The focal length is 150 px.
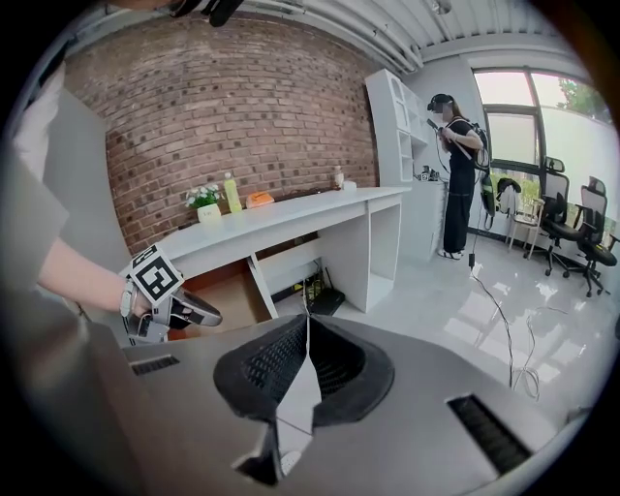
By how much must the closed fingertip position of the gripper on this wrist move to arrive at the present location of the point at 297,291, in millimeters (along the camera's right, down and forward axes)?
(-100, 323, 1073)

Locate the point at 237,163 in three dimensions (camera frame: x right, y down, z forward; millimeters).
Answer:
(-440, -499, 764)

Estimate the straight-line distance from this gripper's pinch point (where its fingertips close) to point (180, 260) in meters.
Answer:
0.380

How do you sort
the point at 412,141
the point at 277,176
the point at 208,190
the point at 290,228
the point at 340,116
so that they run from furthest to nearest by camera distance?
the point at 412,141, the point at 340,116, the point at 277,176, the point at 208,190, the point at 290,228

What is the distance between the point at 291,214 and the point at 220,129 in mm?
815

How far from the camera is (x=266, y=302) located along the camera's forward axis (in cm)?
34.9

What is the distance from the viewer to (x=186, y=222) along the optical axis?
0.692m

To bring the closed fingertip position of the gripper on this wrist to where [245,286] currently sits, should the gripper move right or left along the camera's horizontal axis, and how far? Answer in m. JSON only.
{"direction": "left", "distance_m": 0.222}

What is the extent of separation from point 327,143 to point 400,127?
2.486ft

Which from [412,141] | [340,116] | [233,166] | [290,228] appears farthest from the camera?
[412,141]

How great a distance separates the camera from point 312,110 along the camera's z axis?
893 mm

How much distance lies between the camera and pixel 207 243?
28.4 centimetres

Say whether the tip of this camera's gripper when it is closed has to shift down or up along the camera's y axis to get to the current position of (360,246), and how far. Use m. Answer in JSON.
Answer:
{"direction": "up", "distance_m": 0.049}

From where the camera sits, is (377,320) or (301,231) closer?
(301,231)

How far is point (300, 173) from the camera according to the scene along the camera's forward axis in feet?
3.292

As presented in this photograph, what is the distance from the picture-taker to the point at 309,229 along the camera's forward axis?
502 mm

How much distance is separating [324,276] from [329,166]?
905 millimetres

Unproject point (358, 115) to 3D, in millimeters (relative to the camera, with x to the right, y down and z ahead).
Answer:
(472, -1276, 1119)

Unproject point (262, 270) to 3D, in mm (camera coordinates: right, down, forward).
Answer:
(-304, 157, 884)

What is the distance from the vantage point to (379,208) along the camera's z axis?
665 mm

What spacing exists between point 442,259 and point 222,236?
1792mm

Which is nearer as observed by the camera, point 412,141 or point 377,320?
point 377,320

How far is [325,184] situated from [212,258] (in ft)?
3.370

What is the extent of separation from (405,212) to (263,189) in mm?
1297

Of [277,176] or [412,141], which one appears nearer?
[277,176]

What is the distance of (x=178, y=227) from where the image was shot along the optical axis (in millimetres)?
619

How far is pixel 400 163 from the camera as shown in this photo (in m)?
1.135
